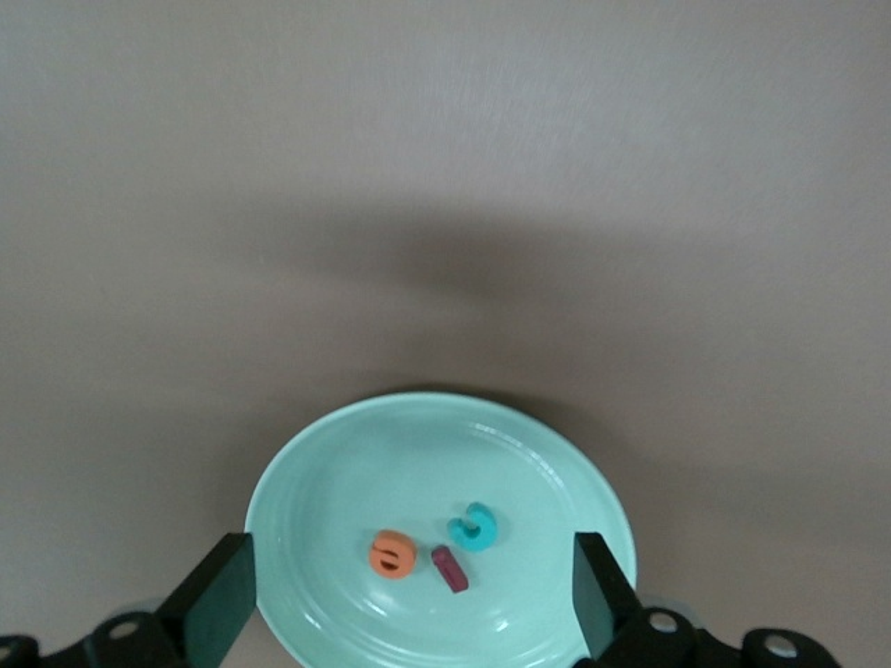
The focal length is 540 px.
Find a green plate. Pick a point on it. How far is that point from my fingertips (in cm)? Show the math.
Where the fingertips would meet: at (415, 543), depth ≈ 16.4 cm
Green plate: at (400, 462), depth ≈ 27.4 cm
Forward = object depth - fingertip depth = 27.4 - 16.4 = 11.0 cm
Right of the fingertips ≈ -1.5 cm
Down from the fingertips ≈ 0.0 cm
Total distance = √(forward² + right² + down²) = √(11.0² + (-1.5)² + 0.0²) = 11.1 cm
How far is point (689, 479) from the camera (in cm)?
27.0
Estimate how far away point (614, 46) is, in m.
0.22
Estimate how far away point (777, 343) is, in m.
0.25
